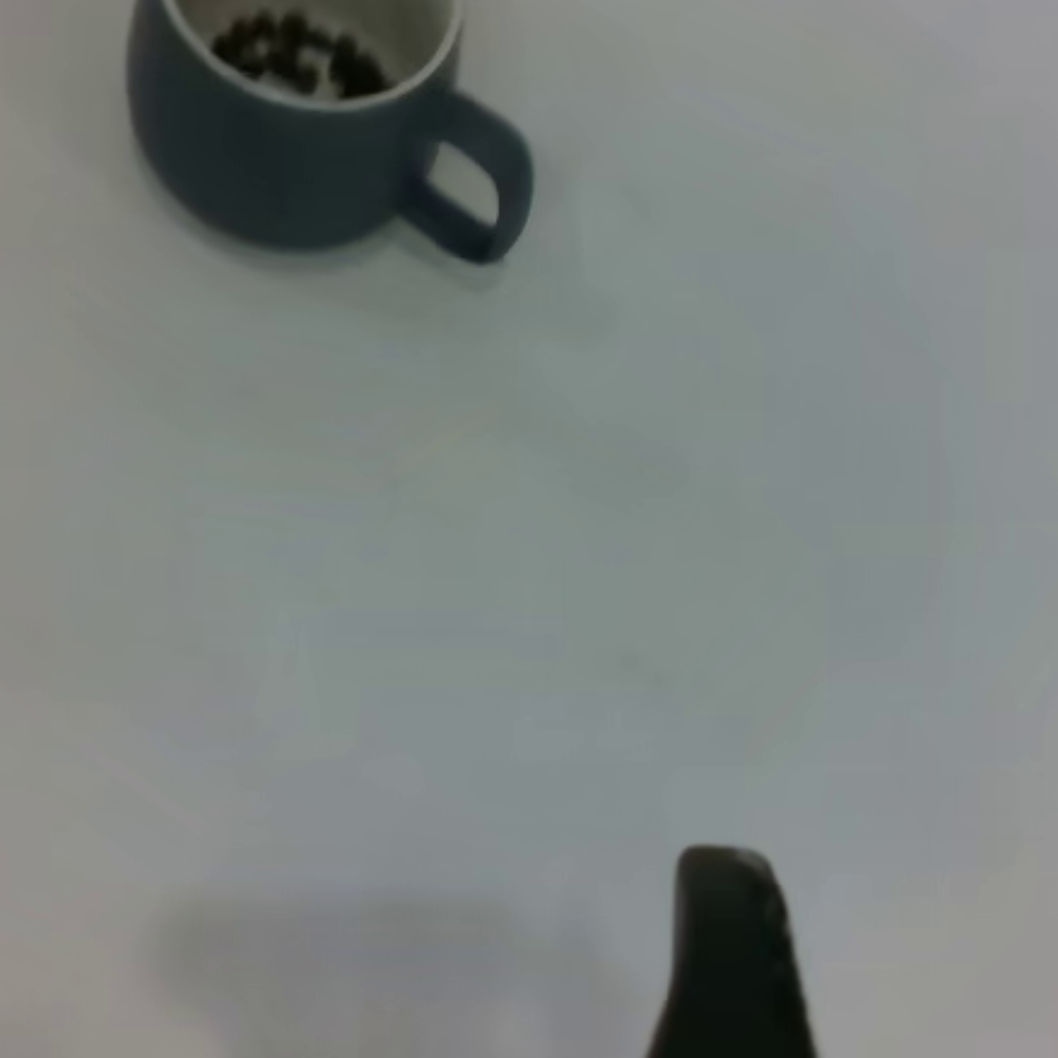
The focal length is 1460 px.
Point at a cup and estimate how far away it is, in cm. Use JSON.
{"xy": [285, 169], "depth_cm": 41.9}
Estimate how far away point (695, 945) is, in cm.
10.6
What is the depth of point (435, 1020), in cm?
41.6
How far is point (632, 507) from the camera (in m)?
0.473
